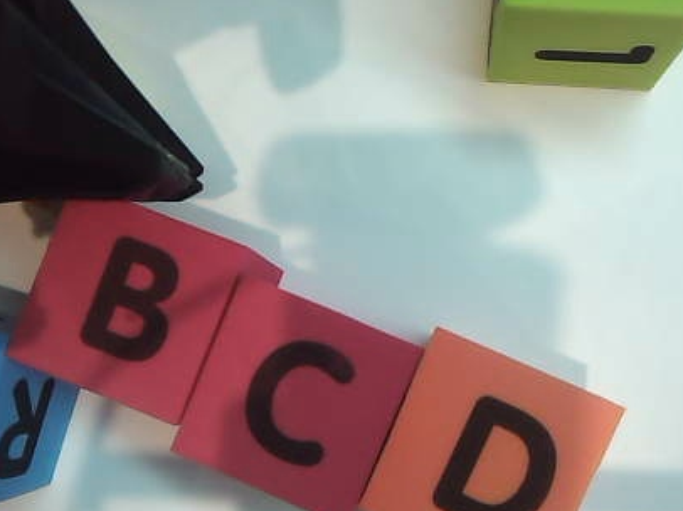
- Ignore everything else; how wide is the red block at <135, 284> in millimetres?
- 50 mm
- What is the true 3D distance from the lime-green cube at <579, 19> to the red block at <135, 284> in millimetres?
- 132 mm
